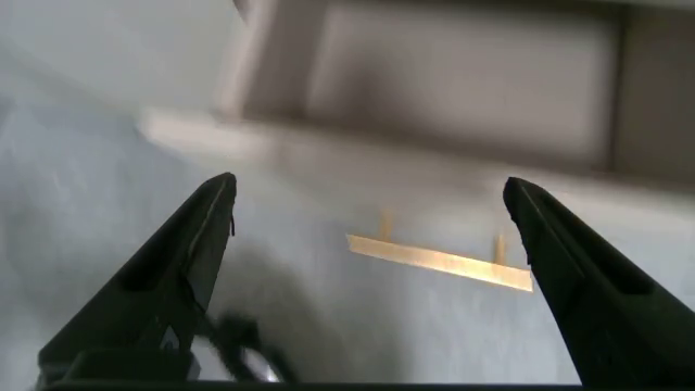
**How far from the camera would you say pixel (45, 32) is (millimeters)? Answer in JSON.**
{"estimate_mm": 397}

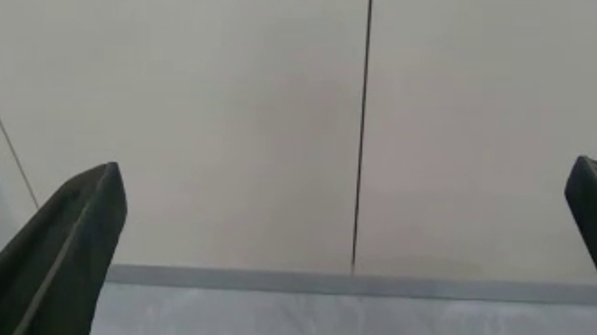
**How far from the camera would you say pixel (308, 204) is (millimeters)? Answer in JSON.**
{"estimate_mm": 708}

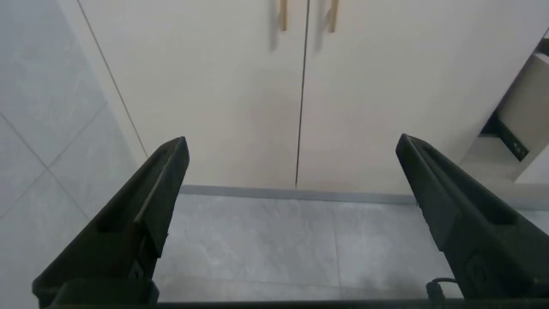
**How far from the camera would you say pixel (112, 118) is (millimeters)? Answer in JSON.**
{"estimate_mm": 644}

